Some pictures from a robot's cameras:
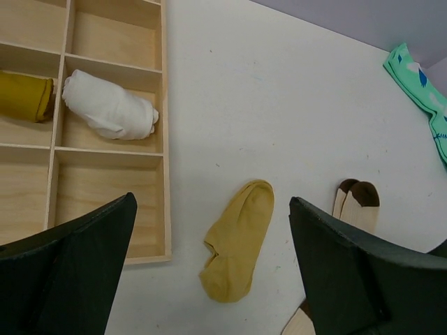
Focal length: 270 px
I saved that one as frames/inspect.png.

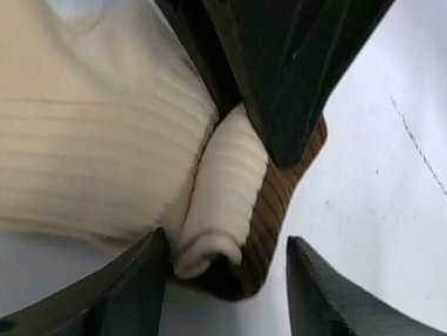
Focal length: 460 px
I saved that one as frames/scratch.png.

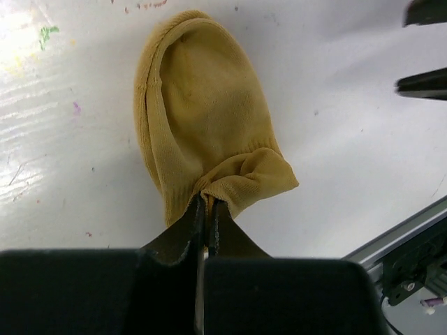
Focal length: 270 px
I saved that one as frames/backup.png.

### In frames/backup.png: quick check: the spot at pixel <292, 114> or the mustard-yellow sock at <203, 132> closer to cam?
mustard-yellow sock at <203, 132>

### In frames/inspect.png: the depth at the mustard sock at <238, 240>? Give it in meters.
0.349

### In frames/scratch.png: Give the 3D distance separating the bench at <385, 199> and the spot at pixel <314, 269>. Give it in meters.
0.134

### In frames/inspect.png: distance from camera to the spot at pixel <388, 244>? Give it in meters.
0.084

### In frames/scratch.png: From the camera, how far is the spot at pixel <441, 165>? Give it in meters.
0.266

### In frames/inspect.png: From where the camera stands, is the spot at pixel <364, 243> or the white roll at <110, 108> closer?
spot at pixel <364, 243>

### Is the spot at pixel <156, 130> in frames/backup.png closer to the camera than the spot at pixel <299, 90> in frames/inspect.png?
Yes

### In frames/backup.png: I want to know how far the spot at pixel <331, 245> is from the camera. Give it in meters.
0.225

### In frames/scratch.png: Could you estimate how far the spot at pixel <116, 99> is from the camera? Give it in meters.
0.163

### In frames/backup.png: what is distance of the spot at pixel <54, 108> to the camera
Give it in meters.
0.117

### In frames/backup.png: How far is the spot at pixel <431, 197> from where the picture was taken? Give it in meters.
0.258

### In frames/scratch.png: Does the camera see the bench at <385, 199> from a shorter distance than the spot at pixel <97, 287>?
No

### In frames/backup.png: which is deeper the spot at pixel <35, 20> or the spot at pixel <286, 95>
spot at pixel <286, 95>

